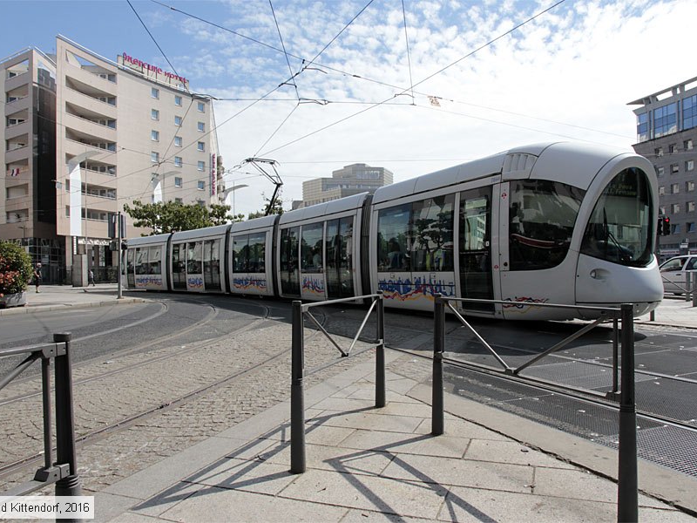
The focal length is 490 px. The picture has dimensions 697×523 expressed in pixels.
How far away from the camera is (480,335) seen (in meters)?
3.94

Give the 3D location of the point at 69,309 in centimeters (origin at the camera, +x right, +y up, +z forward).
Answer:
(-921, -157, 1609)

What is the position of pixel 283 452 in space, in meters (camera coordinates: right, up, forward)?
(-0.47, -1.37, 3.52)

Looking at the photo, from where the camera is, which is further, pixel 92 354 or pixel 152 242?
pixel 152 242

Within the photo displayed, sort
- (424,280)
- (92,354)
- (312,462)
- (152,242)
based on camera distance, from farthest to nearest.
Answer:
1. (152,242)
2. (424,280)
3. (92,354)
4. (312,462)

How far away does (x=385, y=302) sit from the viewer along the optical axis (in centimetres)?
1181

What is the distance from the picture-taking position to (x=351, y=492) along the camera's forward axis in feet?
9.42

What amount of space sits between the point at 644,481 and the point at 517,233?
5935 millimetres

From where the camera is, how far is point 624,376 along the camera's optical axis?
8.20 ft

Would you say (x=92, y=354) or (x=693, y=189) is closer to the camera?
(x=92, y=354)

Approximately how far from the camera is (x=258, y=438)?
385 cm

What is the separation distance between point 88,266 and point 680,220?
66.0 meters

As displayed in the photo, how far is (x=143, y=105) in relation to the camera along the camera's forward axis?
51745 millimetres

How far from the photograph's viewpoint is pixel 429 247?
33.7ft

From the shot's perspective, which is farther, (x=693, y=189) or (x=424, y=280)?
(x=693, y=189)

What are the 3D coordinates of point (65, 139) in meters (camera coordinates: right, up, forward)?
(-25.07, 10.85, 43.25)

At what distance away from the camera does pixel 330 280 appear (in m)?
13.6

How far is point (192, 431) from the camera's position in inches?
163

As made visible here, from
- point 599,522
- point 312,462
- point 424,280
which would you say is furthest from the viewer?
point 424,280

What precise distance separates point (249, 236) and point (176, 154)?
41.1 m

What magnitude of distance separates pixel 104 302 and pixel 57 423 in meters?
16.7

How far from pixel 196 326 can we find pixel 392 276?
4618mm

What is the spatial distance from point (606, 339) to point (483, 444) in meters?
4.88
